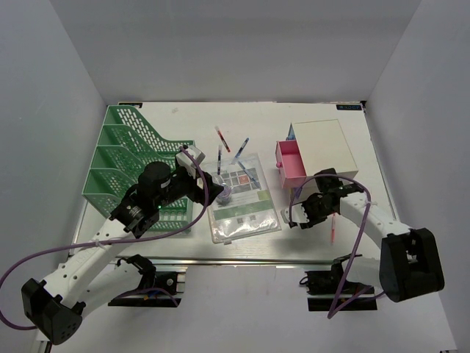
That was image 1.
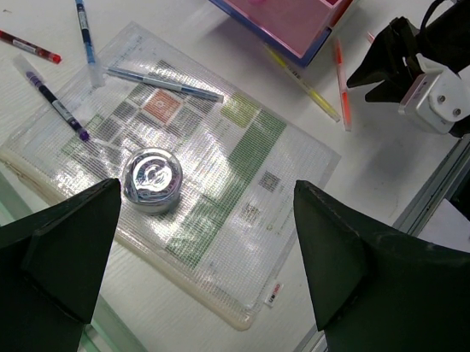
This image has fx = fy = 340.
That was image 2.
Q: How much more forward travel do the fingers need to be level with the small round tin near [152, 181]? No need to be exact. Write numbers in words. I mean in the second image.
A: ten centimetres
